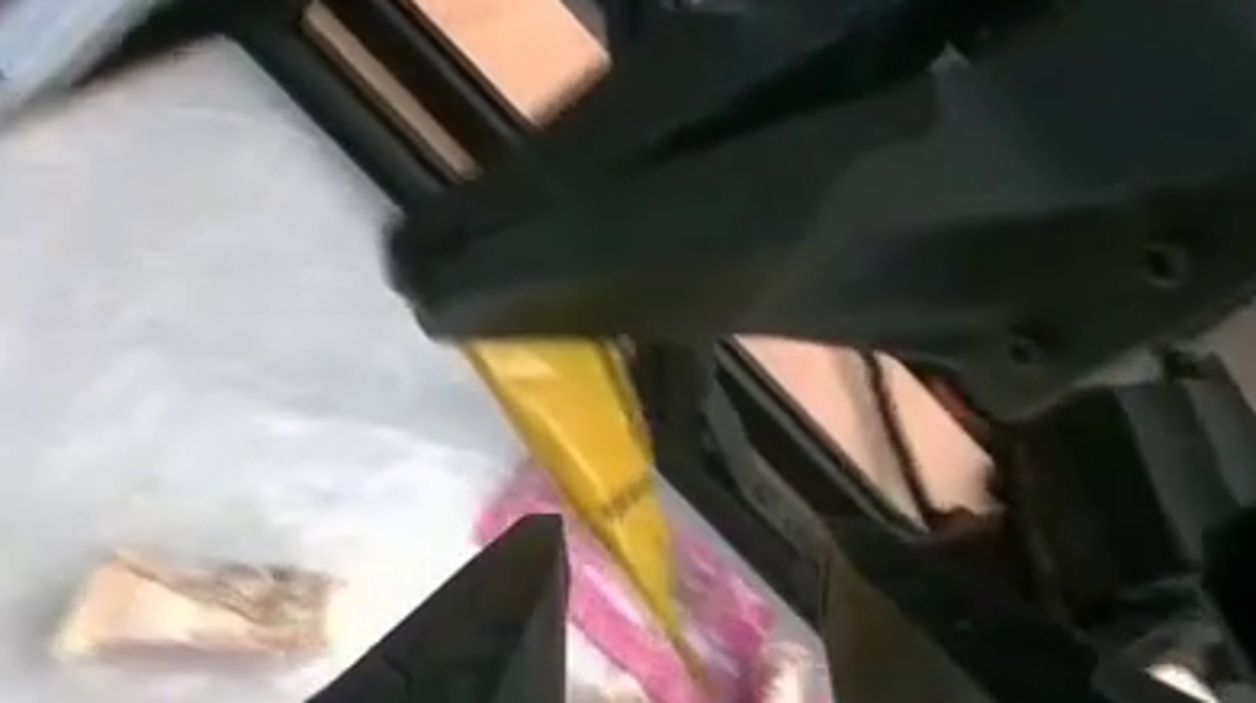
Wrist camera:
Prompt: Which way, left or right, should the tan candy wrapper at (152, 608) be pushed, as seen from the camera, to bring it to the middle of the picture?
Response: right

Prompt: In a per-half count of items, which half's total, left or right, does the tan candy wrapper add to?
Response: left

